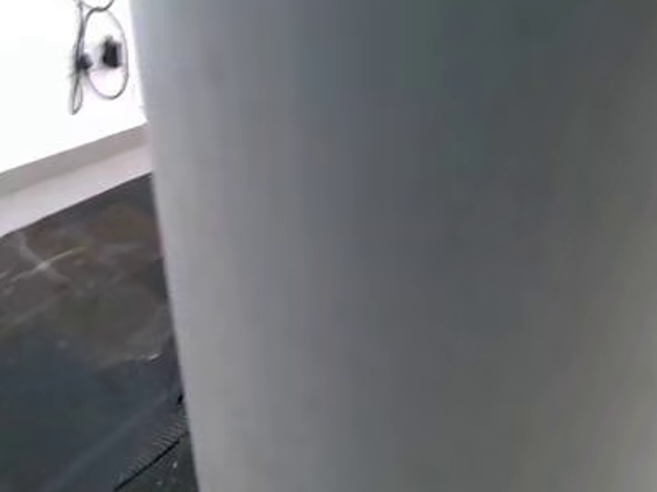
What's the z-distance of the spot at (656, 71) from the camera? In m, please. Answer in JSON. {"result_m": 0.040}
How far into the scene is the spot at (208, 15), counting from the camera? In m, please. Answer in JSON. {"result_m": 0.047}
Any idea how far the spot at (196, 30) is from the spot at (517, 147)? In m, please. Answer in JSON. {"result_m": 0.024}
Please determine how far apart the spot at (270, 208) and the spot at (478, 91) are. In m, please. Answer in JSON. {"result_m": 0.017}
